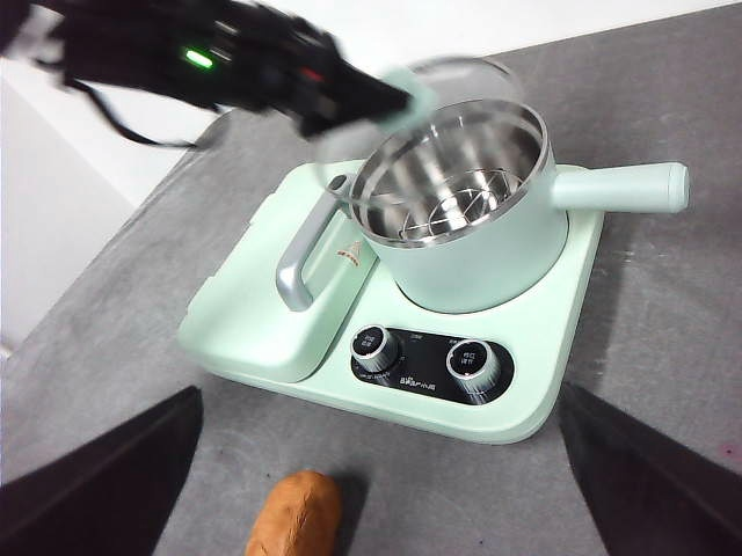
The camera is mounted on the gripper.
Give the distance from the end effector fingertips to the curved steel handle at [295, 294]. Roughly is fine. Spell it out.

thirty-two centimetres

